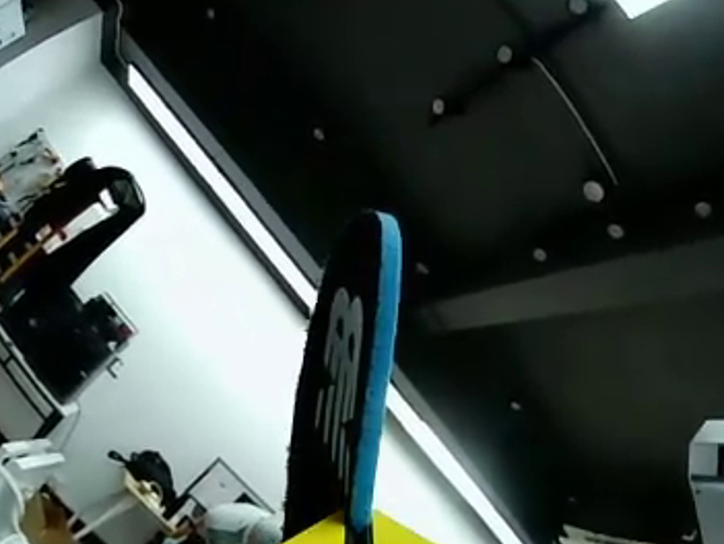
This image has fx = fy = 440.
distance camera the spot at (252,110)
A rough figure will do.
317 cm.
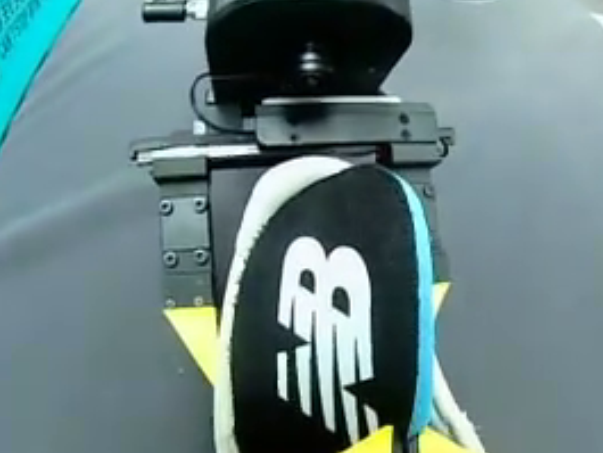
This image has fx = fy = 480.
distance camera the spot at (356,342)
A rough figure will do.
11 cm.
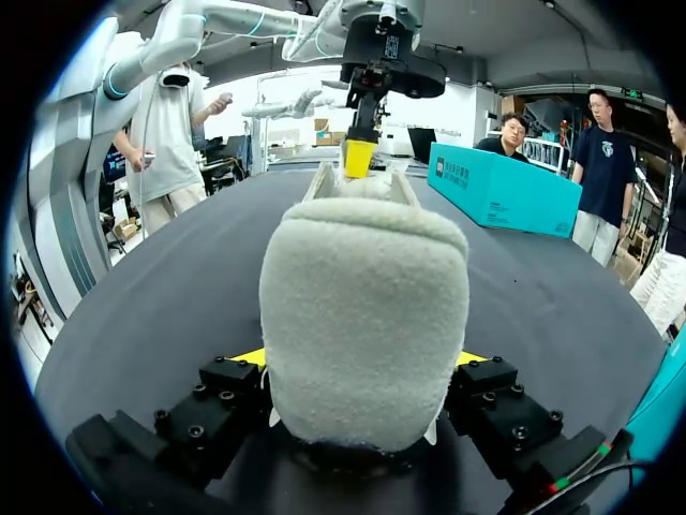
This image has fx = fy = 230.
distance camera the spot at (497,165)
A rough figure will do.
31 cm.
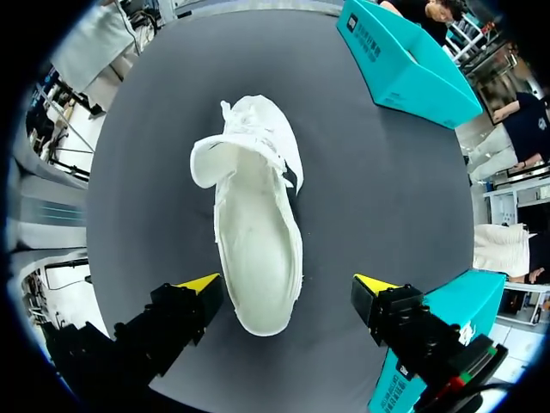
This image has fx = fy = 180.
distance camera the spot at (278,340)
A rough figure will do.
23 cm.
